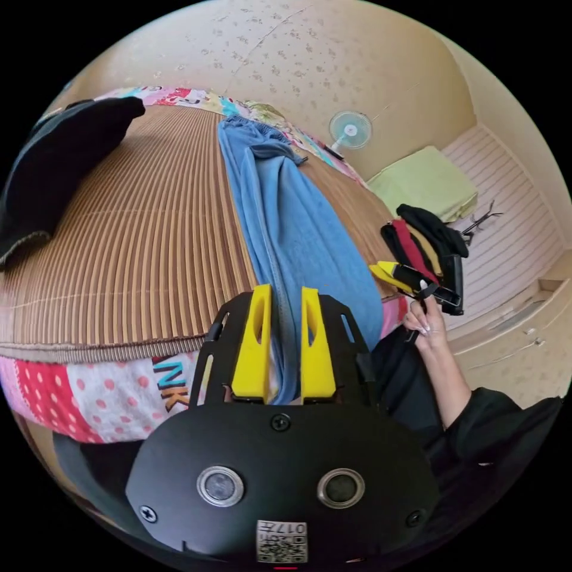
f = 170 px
1. depth of the spot at (170, 256)
Report lengths in cm.
13.8 cm.
2. Let me know the depth of the spot at (386, 300). Report lengths in cm.
32.6 cm.
3. Is the spot at (239, 211) less than 40 cm out from the lens? (yes/no)
Yes.
4. Which is nearer to the camera, would you say: the spot at (400, 306) or the spot at (311, 425)?
The spot at (311, 425).
5. Is it the spot at (179, 406) or the spot at (192, 259) that's farther from the camera?
The spot at (192, 259).
